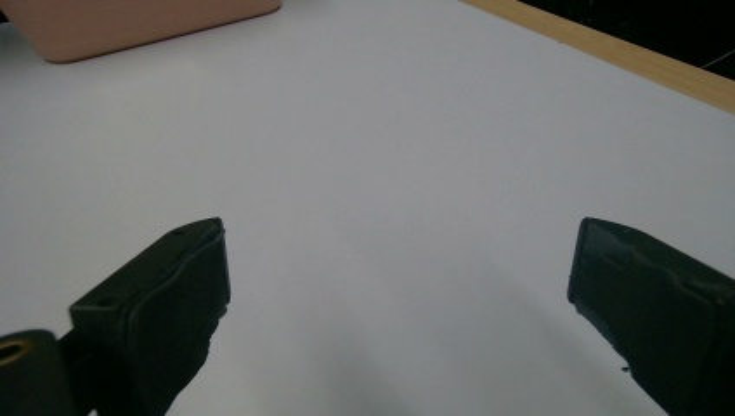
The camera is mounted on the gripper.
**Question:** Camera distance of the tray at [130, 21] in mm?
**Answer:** 352

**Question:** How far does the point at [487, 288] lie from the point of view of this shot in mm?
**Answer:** 180

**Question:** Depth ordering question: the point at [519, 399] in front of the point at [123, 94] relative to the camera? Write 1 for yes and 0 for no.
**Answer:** 1

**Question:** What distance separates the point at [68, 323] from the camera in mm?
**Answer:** 172

